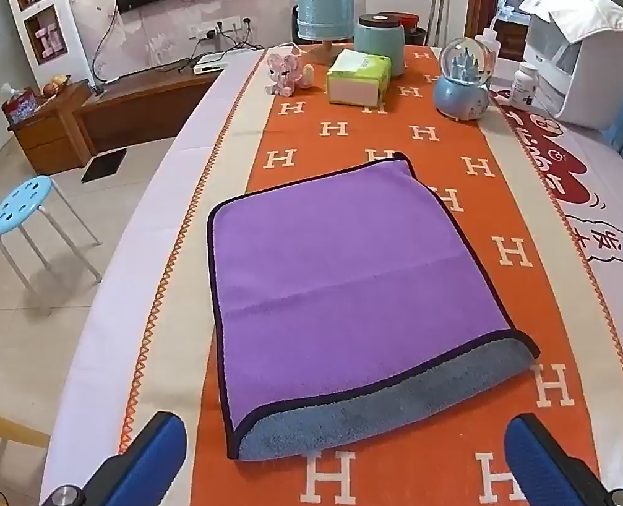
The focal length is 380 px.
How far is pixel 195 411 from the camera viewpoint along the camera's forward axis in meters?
0.32

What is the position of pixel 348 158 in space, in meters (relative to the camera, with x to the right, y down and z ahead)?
(0.054, -0.144, 0.561)

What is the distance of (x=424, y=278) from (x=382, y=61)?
502 mm

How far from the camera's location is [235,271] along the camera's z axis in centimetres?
42.1

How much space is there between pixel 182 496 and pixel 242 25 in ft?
7.81

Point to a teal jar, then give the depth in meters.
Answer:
(380, 41), 0.693 meters

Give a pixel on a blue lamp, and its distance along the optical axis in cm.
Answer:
(325, 7), 73.3 cm

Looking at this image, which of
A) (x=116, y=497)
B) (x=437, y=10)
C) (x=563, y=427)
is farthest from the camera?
(x=437, y=10)

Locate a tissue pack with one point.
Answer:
(358, 77)

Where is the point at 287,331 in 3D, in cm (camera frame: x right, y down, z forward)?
(-2.4, 7.6, 36.4)

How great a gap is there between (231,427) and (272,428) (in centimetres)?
4.7

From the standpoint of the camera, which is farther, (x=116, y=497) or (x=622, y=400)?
(x=622, y=400)

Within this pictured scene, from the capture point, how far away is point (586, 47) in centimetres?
49.1

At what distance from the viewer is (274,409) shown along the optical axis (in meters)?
0.29

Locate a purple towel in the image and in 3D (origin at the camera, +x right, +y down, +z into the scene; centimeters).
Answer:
(343,285), at (3.4, 3.4, 39.7)

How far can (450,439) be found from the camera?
0.28m

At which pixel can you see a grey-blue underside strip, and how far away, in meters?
(380, 409), 0.296 meters

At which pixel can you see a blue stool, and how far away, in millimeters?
(25, 211), 1100 millimeters

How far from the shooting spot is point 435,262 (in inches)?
16.04

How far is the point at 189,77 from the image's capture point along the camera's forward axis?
6.349 feet

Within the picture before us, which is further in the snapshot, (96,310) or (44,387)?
(44,387)

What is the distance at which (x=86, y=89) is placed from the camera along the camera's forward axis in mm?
2062

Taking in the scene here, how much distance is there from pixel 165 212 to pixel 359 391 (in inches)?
14.53
